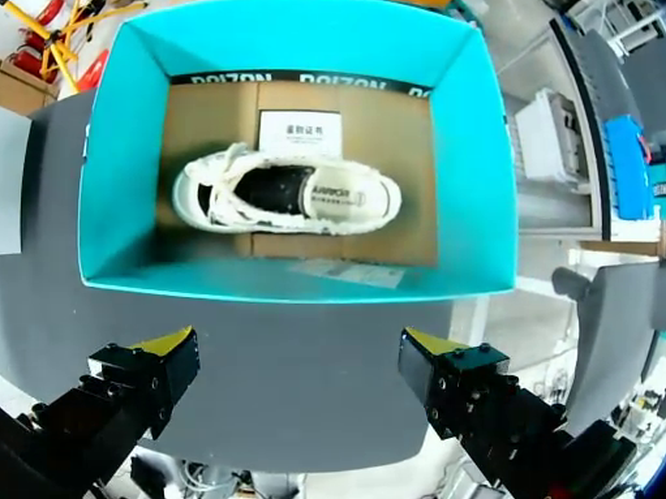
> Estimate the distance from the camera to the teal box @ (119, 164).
8.5 in
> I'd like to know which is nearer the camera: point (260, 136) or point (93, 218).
point (93, 218)
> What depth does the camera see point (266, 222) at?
10.1 in
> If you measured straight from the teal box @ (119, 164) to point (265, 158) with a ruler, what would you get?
6.4 in
